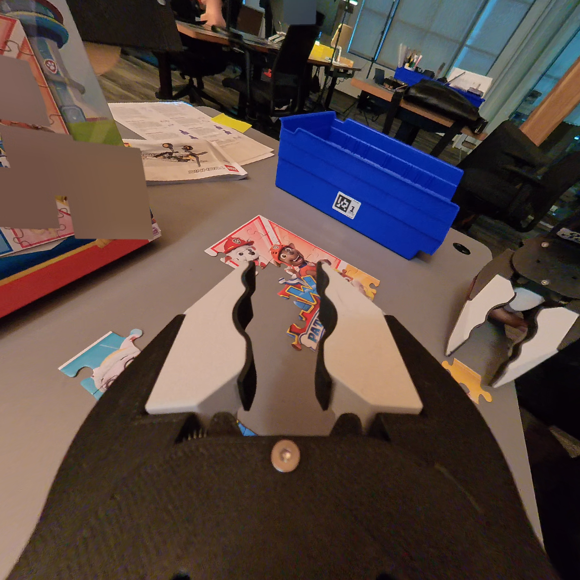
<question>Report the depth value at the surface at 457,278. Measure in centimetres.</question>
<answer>About 39.1 centimetres</answer>
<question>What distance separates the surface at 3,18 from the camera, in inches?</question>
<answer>About 5.5 inches</answer>
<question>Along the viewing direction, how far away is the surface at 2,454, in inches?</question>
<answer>About 5.3 inches</answer>
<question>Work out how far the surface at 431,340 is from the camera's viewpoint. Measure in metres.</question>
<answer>About 0.285 metres</answer>
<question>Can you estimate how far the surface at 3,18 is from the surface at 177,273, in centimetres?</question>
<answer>About 18.4 centimetres</answer>
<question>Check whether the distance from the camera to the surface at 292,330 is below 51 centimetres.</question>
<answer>Yes</answer>
